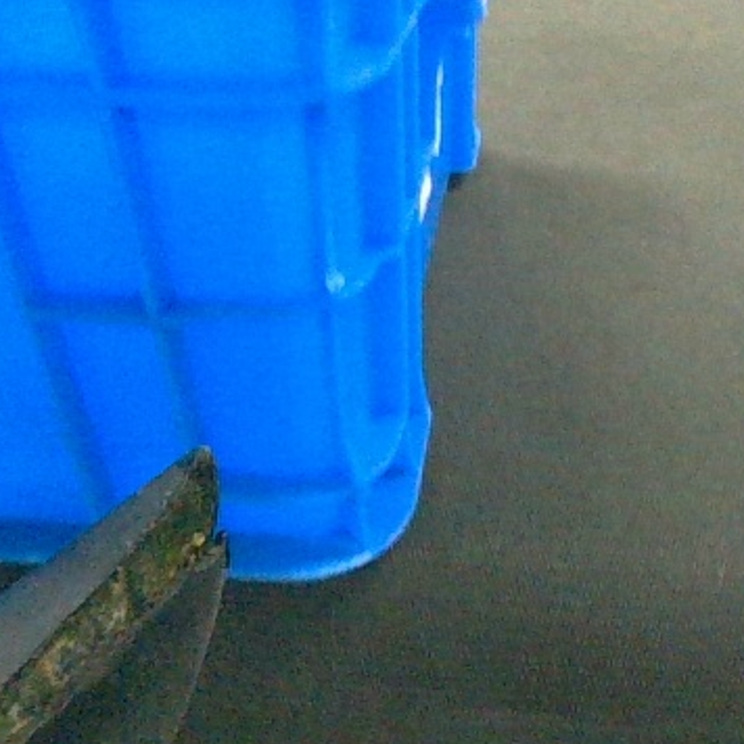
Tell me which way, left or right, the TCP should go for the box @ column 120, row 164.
Left
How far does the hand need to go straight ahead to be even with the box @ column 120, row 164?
7.0 cm
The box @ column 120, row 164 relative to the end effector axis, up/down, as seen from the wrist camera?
Up 1.1 cm
